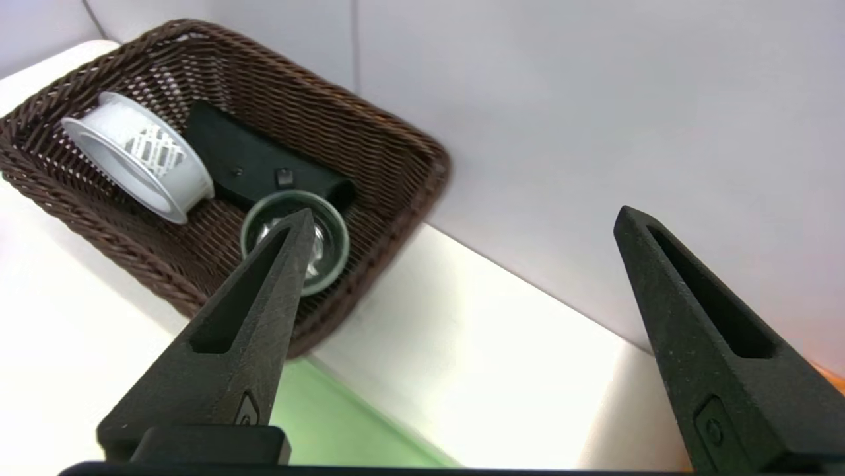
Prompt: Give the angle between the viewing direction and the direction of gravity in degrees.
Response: 34°

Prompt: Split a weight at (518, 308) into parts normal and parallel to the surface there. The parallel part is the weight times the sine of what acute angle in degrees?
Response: 0°

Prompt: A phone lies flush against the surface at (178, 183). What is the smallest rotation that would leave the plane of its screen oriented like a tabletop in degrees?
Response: 73°

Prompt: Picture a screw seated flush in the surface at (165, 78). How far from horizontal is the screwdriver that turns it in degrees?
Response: 15°

